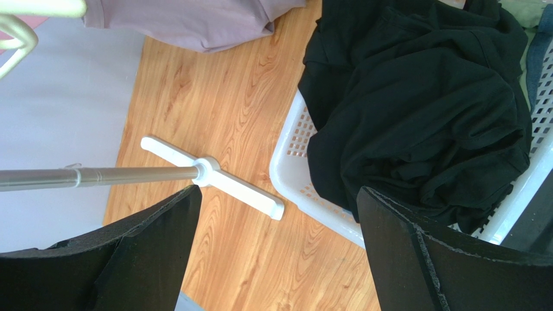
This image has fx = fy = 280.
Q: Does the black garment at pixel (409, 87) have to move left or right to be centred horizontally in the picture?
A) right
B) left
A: B
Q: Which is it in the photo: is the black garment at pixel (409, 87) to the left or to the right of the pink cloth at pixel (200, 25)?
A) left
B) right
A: B
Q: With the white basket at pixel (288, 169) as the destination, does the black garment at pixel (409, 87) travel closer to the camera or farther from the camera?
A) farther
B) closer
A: A
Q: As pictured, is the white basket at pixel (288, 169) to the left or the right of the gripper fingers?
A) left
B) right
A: B
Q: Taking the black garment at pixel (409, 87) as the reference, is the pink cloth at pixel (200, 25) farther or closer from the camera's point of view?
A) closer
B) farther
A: B
